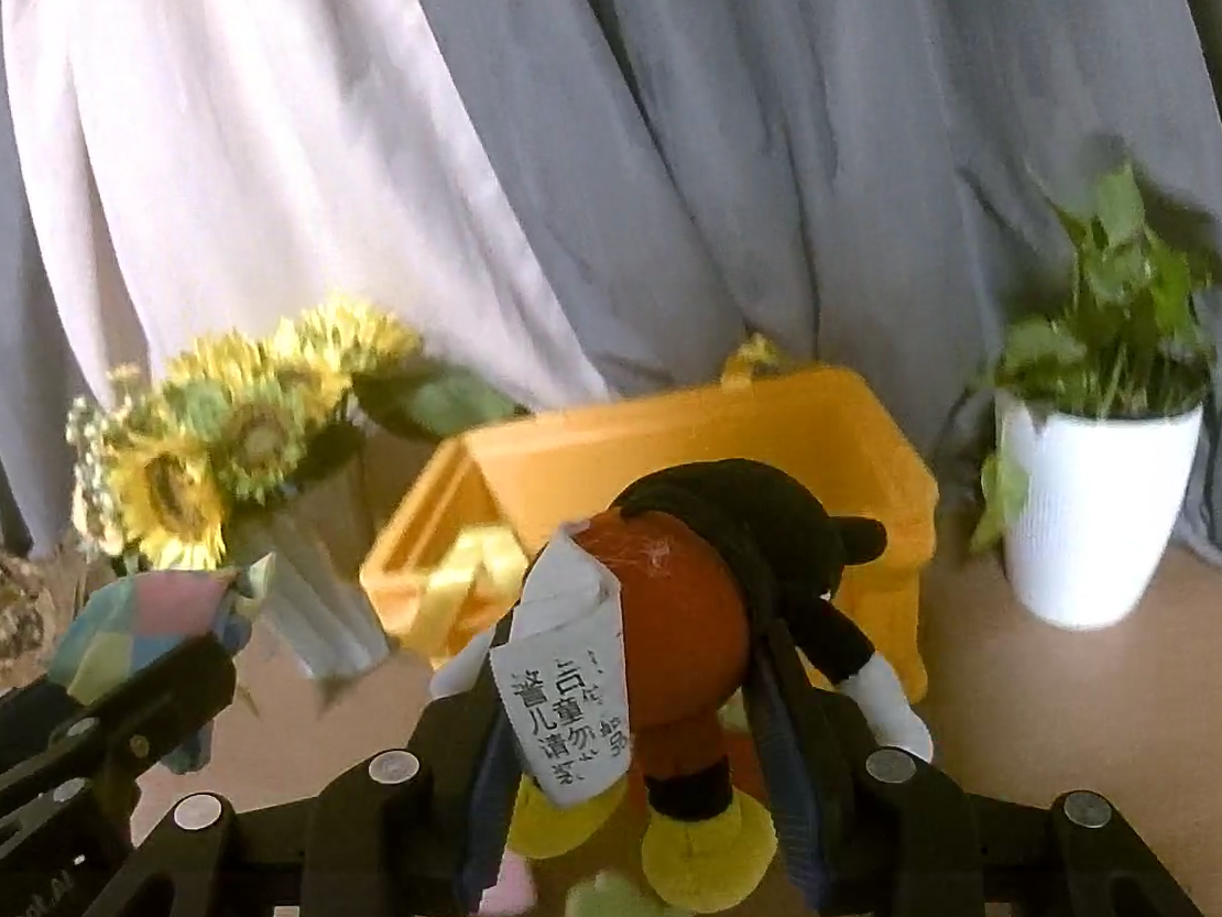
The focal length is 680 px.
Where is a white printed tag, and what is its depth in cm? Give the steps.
Pixel: (566, 681)
Endpoints: (491, 673), (626, 663)
Size in the image = √((626 − 491)² + (673 − 663)²) = 135 px
Actual size ≈ 1.8 cm
Depth = focal length × actual size ÷ size in the image = 680 × 1.8 ÷ 135 = 9.1 cm
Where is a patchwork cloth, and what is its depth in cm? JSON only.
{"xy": [151, 615], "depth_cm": 12.5}
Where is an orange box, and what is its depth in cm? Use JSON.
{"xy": [861, 428], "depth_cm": 38.0}
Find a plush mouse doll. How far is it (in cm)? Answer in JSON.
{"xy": [696, 615], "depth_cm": 10.3}
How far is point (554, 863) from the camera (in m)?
0.304
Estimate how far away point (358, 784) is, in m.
0.069
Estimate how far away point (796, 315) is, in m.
0.480
